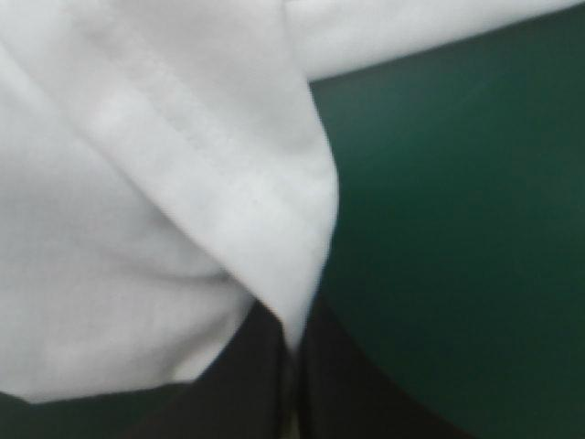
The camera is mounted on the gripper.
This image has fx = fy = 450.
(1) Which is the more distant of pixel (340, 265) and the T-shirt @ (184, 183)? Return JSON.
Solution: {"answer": "pixel (340, 265)"}
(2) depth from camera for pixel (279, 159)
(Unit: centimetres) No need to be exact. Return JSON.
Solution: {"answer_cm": 10}
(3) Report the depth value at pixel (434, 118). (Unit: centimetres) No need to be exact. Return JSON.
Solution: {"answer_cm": 11}
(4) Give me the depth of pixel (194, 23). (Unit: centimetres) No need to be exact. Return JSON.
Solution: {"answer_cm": 9}
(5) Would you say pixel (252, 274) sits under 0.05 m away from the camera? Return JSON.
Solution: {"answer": false}
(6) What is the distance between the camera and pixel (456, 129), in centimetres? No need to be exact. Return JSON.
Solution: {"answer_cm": 11}
